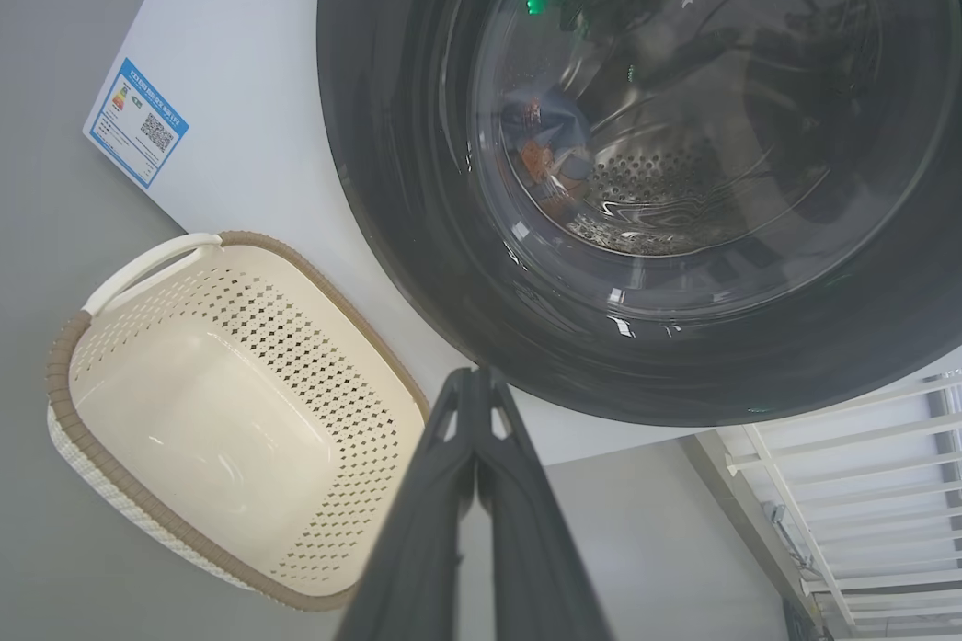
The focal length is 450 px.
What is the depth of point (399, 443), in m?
0.47
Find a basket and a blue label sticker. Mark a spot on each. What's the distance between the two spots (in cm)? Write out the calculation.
Basket: pixel (286, 328), depth ≈ 45.7 cm
Blue label sticker: pixel (137, 120), depth ≈ 38.3 cm
Difference across the image ≈ 21.3 cm
Depth difference = 45.7 - 38.3 = 7.4 cm
Straight-line distance = √(difference across the image² + depth difference²) = √(21.3² + 7.4²) = 22.5 cm
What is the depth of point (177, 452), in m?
0.40
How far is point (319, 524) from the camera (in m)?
0.45
